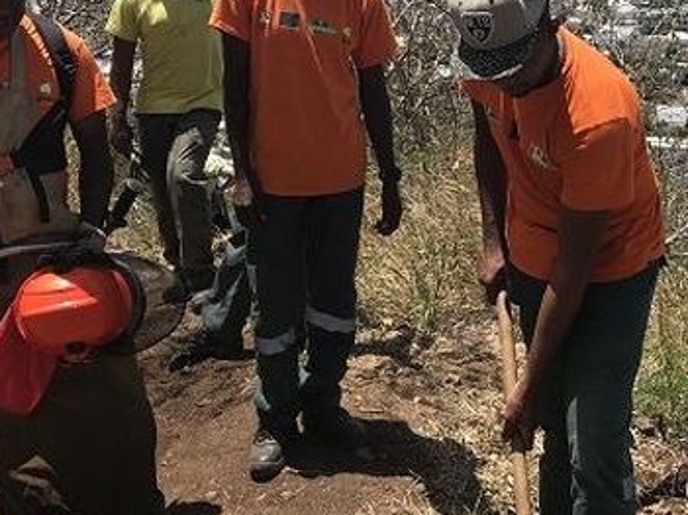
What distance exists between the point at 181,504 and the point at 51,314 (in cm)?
114

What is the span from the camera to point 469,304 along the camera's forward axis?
5182 millimetres

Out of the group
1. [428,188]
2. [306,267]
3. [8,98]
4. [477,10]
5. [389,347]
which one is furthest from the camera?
[428,188]

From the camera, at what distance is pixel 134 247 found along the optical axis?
636cm

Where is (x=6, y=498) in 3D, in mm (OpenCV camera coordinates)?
(-999, 714, 3511)

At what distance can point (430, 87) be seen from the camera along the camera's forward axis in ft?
23.4

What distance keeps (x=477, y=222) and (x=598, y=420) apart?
2771 millimetres

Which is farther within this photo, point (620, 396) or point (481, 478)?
point (481, 478)

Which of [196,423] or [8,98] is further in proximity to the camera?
[196,423]

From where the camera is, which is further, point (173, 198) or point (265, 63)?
point (173, 198)

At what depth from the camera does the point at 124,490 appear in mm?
3368

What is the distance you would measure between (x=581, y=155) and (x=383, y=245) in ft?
10.2

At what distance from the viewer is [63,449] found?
11.0ft

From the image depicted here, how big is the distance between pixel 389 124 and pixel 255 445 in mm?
1149

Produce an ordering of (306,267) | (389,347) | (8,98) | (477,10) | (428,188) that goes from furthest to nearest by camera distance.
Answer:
(428,188) → (389,347) → (306,267) → (8,98) → (477,10)

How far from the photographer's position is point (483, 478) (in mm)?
3781

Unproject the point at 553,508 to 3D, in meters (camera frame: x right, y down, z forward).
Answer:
(0.57, 0.68, 3.13)

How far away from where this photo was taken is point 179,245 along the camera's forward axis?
5.45 metres

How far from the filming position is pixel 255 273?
3688 mm

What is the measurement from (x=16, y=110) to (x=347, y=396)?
173cm

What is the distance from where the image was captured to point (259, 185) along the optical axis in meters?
3.56

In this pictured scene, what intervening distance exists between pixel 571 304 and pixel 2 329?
4.94 feet

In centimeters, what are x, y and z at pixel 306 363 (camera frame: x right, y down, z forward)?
(-13, 36, 399)
